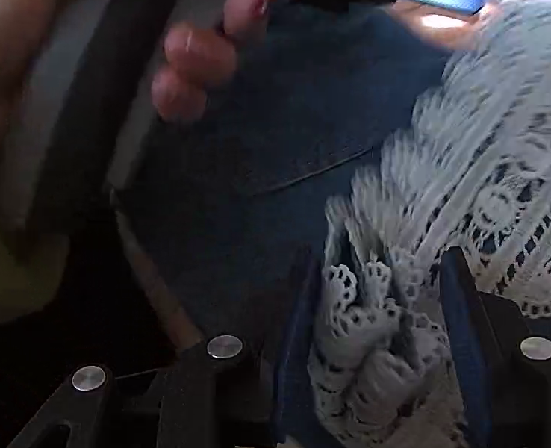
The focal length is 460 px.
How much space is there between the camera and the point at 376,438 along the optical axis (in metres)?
0.116

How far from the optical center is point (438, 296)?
4.26 inches

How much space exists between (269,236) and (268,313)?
2.99 inches

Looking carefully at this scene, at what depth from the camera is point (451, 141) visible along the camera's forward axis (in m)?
0.122

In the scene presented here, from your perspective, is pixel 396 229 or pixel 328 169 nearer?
pixel 396 229

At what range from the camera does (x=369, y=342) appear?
11.3cm

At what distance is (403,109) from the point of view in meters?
0.194

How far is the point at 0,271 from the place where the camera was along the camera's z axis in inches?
5.13

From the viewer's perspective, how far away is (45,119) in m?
0.116

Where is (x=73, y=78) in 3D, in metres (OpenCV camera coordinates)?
(-0.058, -0.037, 0.115)

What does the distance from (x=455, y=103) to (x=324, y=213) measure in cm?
6.6

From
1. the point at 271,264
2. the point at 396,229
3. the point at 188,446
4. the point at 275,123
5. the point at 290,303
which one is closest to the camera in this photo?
the point at 188,446

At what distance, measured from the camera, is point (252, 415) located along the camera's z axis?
0.237ft

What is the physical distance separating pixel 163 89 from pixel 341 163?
0.085 meters

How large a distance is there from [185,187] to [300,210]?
5.1 cm

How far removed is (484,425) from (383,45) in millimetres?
201

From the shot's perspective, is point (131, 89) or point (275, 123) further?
point (275, 123)

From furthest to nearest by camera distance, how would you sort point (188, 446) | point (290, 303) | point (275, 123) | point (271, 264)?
1. point (275, 123)
2. point (271, 264)
3. point (290, 303)
4. point (188, 446)

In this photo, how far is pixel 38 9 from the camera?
106 mm

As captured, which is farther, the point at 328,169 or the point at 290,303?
the point at 328,169

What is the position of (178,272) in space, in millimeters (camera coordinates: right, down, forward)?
(-37, 19, 173)

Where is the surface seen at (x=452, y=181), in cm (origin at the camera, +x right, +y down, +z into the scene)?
(4.8, -1.1, 11.7)

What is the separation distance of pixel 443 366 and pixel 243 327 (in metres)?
0.050
